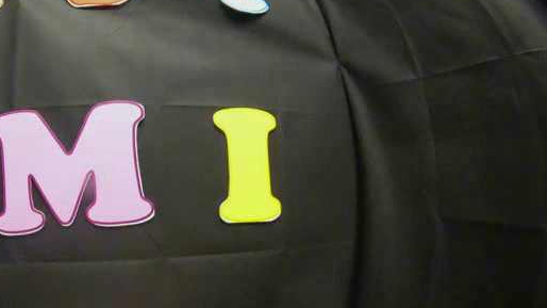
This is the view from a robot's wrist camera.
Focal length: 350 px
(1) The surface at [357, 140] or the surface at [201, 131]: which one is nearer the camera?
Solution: the surface at [201, 131]
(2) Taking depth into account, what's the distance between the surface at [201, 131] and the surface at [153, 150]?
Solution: 12.5 centimetres
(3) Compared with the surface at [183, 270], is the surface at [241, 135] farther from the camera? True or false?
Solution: true
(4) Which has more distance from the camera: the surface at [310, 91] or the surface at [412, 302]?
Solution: the surface at [310, 91]
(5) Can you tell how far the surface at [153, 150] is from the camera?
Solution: 73.6 centimetres
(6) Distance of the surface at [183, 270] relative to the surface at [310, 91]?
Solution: 63.8 centimetres
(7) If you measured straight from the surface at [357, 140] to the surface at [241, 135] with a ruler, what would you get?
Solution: 37.2 centimetres
